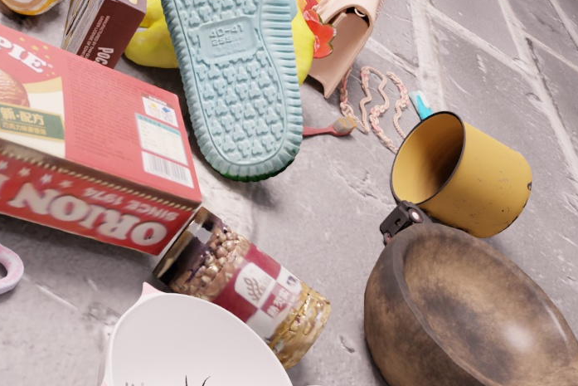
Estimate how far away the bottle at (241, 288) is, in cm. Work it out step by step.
Edges: (176, 239), (314, 343)
Actual span ≈ 11.2 cm
Apparent span = √((314 − 176)² + (343 − 239)²) = 173 px
Focal length ≈ 760 px
Depth = focal length × actual span ÷ apparent span = 760 × 11.2 ÷ 173 = 49.2 cm
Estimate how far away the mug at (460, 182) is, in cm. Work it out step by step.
Edges: (400, 145), (524, 207)
Actual span ≈ 13.7 cm
Apparent span = √((524 − 400)² + (207 − 145)²) = 139 px
Depth = focal length × actual span ÷ apparent span = 760 × 13.7 ÷ 139 = 74.9 cm
